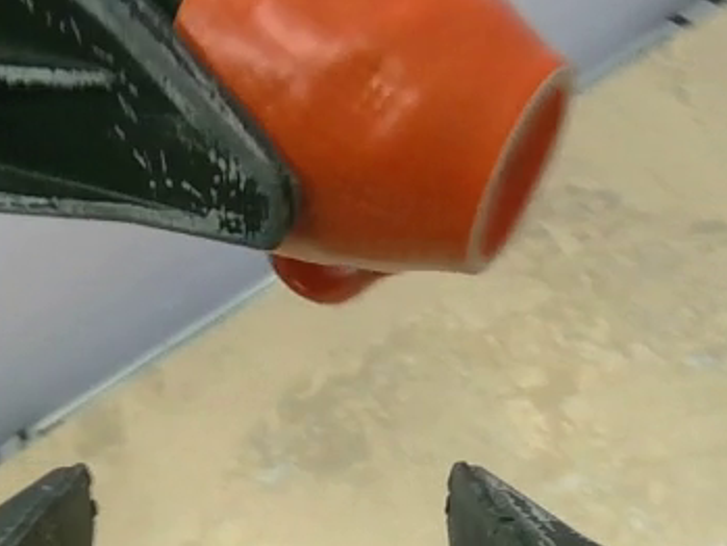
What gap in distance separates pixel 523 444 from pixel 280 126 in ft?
1.285

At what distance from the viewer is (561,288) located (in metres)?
0.574

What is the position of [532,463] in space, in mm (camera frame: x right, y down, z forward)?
(91, 104, 496)

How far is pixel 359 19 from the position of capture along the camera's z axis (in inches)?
5.75

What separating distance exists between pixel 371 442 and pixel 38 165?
1.348 feet

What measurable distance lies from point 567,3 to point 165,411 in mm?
425

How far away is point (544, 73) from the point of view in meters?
0.151

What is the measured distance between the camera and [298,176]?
0.149 m

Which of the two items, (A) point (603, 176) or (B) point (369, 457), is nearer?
(B) point (369, 457)

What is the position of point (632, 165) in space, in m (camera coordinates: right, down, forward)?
(0.174, -0.068, 0.624)

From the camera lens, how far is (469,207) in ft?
0.480

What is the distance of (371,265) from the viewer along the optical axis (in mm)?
160

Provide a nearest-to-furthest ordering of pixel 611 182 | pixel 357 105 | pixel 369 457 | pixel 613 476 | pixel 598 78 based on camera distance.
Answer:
pixel 357 105 < pixel 613 476 < pixel 369 457 < pixel 611 182 < pixel 598 78

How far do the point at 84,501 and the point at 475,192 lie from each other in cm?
7.7

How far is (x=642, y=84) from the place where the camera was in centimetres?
67.5

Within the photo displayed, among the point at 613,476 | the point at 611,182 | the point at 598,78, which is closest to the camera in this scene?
the point at 613,476

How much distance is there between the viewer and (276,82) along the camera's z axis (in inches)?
5.72

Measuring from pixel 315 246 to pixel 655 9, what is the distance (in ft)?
2.192

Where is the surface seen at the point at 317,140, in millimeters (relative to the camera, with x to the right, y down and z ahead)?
(-8, -20, 145)

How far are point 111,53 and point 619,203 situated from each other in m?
0.504

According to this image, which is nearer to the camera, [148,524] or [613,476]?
[613,476]

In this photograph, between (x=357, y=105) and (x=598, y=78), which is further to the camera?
(x=598, y=78)

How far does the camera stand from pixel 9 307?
0.664 meters
